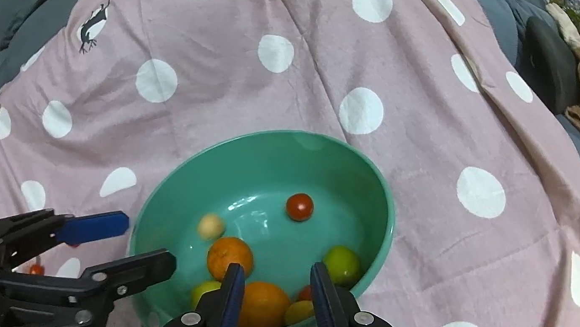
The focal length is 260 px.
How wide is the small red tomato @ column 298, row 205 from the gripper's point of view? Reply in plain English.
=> Close to 2.8 cm.
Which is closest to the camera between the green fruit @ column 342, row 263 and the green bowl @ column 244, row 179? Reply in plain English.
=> The green fruit is the nearer one.
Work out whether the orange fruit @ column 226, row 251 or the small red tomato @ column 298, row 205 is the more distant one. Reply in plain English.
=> The small red tomato, by depth.
